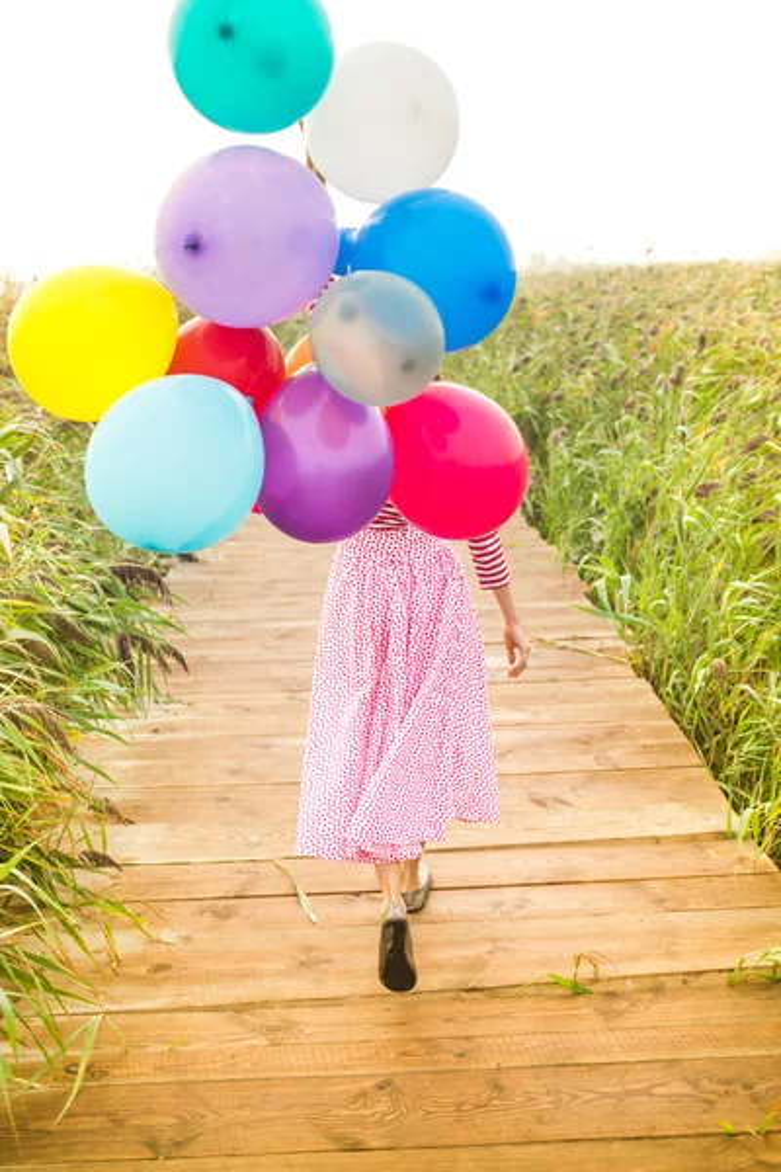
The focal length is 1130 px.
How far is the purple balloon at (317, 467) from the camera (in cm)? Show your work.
Endpoints: (315, 369), (315, 543)
Physical size: about 25.2 cm
Size in the image = 543 - 369 = 174 px
Distance = focal length * physical size / size in the image = 1130 * 25.2 / 174 = 163.7 cm
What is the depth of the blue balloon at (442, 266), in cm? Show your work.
Endpoints: (376, 210), (507, 312)
Physical size: about 25.0 cm
Size in the image = sqrt((507 - 376)^2 + (312 - 210)^2) = 166 px
Distance = focal length * physical size / size in the image = 1130 * 25.0 / 166 = 170.2 cm
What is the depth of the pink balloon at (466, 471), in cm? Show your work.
Endpoints: (457, 384), (457, 540)
Physical size: about 24.3 cm
Size in the image = 540 - 384 = 156 px
Distance = focal length * physical size / size in the image = 1130 * 24.3 / 156 = 176.0 cm
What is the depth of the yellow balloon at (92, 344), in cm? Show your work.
Endpoints: (7, 344), (176, 344)
Physical size: about 24.3 cm
Size in the image = 176 - 7 = 169 px
Distance = focal length * physical size / size in the image = 1130 * 24.3 / 169 = 162.5 cm
